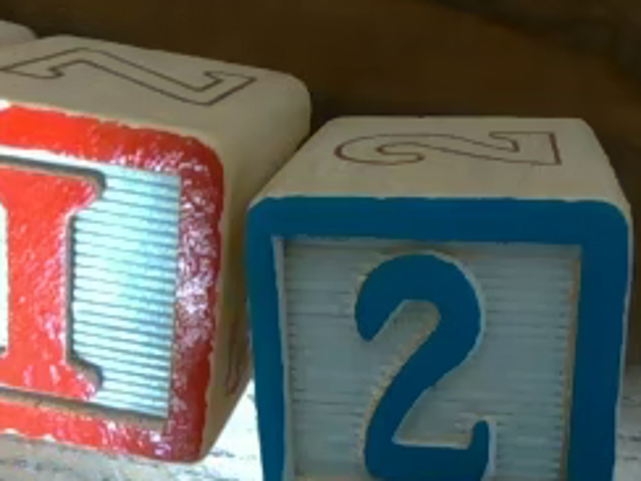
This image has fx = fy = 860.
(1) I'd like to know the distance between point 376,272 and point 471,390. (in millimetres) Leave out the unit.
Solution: 13
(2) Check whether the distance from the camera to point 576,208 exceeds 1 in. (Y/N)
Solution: Y.
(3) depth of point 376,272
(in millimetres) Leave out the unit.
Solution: 68
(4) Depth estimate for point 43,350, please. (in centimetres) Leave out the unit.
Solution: 7.4
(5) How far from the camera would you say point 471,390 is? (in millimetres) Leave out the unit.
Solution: 69
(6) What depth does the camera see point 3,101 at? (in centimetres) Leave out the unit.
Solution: 6.8
